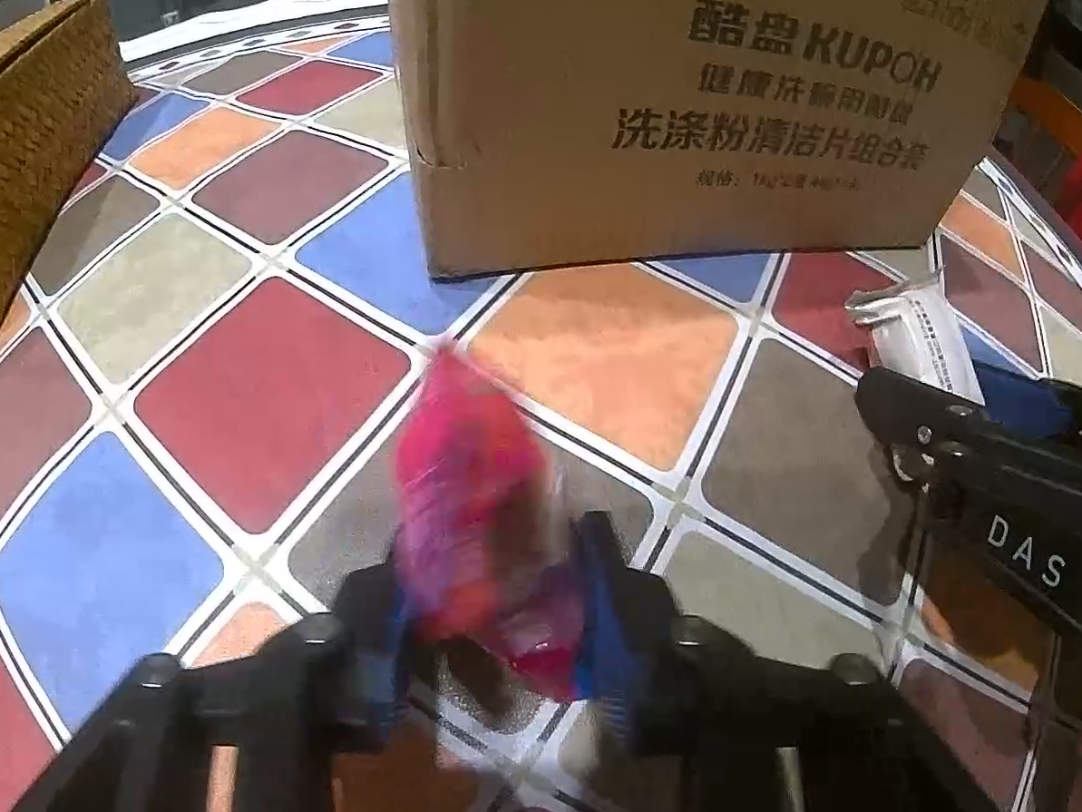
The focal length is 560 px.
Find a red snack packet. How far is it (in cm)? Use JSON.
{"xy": [482, 568], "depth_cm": 8.7}
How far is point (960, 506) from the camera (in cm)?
8.2
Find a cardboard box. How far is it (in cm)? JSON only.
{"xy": [679, 24], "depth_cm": 11.0}
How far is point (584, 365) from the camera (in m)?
0.16
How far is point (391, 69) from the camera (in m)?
0.28
